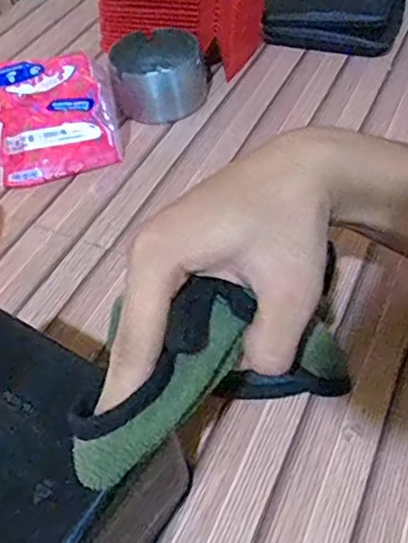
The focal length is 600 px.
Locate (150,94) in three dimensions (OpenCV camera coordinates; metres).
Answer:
(-0.047, -0.154, 0.513)

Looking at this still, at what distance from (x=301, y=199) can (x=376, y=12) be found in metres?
0.372

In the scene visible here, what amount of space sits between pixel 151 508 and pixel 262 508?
5.5cm

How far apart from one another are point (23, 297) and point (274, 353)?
229 millimetres

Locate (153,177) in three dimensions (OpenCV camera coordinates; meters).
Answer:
(-0.040, -0.075, 0.480)

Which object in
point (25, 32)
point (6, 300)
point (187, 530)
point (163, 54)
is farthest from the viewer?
point (25, 32)

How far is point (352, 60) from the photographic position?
551 mm

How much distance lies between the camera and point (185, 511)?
32.1 cm

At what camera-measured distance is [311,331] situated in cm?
30.3

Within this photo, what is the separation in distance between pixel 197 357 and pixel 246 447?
9.9 centimetres

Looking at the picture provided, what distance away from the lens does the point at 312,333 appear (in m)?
0.304

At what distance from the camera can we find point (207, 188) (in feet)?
0.909

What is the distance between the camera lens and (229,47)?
52.9 centimetres

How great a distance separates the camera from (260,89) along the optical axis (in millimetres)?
546

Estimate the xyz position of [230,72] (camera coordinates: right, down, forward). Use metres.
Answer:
(0.025, -0.188, 0.551)

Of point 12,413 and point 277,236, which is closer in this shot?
point 277,236

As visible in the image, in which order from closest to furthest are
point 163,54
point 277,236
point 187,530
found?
1. point 277,236
2. point 187,530
3. point 163,54

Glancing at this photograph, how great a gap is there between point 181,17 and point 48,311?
280mm

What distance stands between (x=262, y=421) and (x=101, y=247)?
175mm

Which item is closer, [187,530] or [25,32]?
[187,530]

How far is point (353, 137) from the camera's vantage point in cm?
28.6

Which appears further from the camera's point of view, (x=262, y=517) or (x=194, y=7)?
(x=194, y=7)

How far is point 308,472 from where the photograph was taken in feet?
1.077
